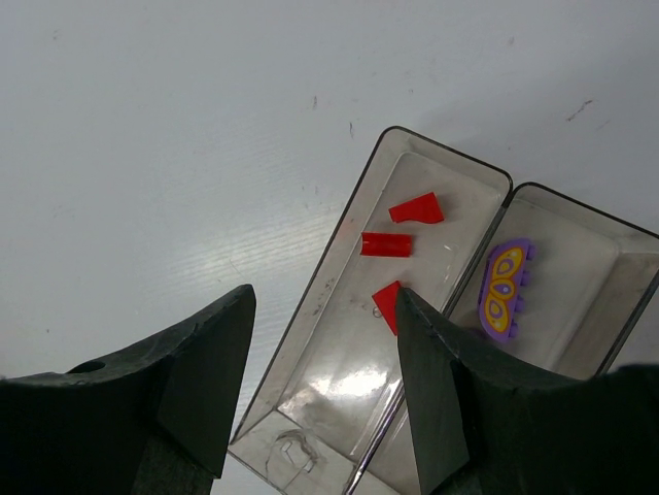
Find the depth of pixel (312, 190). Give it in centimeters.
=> 31.0 centimeters
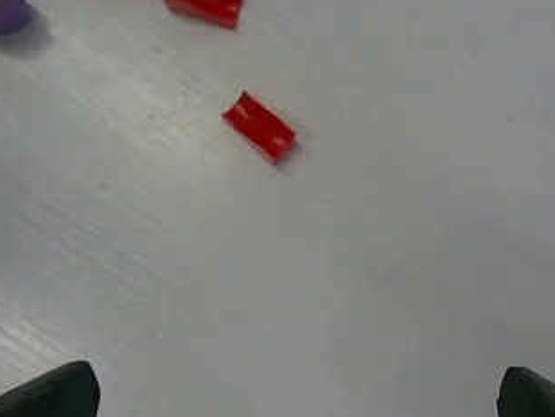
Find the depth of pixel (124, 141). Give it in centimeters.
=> 33.3 centimeters
